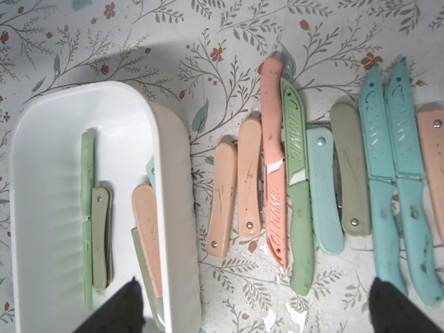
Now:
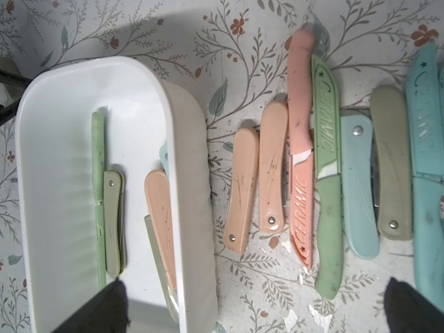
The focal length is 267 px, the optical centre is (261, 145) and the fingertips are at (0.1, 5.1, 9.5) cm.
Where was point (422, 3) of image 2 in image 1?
[368, 35]
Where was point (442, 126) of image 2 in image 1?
[389, 135]
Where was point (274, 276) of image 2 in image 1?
[254, 278]
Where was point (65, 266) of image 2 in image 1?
[52, 283]
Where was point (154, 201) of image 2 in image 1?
[141, 213]
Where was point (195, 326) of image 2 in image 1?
[179, 327]
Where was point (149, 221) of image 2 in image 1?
[135, 233]
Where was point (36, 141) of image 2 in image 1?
[29, 160]
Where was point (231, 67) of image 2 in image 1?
[212, 89]
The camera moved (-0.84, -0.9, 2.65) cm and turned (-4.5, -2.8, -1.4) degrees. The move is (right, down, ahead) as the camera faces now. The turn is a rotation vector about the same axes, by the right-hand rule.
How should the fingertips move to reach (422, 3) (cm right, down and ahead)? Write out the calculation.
Match in image 1: (368, 35)
Lens distortion: small
With the camera's turn undone = (368, 35) rotated by (4.5, 2.8, 1.4) degrees = (391, 10)
Parallax in x = 391 - 422 = -31 px
Pixels from centre = 391 - 261 = 130 px
Depth = (focal length × move right - pixels from centre × move ahead) / parallax = (267 × (-0.84) - 130 × 2.65) / (-31) = (-224.28 - 344.5) / (-31) = -568.78 / (-31) = 18.3 cm
Right of the camera ≈ 11.1 cm
Down from the camera ≈ -9.1 cm
From the fingertips = (right, down, depth) - fingertips = (11.1, -9.1, 18.3) - (0.1, 5.1, 9.5) = (11.0, -14.2, 8.8) cm
If I closed now, would that point be between the fingertips? no
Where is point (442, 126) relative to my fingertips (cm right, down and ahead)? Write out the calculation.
Match in image 1: (389, 135)
Lens distortion: small
With the camera's turn undone = (389, 135) rotated by (4.5, 2.8, 1.4) degrees = (407, 117)
Parallax in x = 407 - 442 = -35 px
Pixels from centre = 407 - 261 = 146 px
Depth = (focal length × move right - pixels from centre × move ahead) / parallax = (267 × (-0.84) - 146 × 2.65) / (-35) = (-224.28 - 386.9) / (-35) = -611.18 / (-35) = 17.5 cm
Right of the camera = (x - centre x) × depth / focal length = (442 - 261) × 17.5 / 267 = 11.9 cm
Down from the camera = (y - centre y) × depth / focal length = (126 - 145) × 17.5 / 267 = -1.2 cm
From the fingertips = (right, down, depth) - fingertips = (11.9, -1.2, 17.5) - (0.1, 5.1, 9.5) = (11.8, -6.3, 8.0) cm
If I closed now, would that point be between the fingertips? no
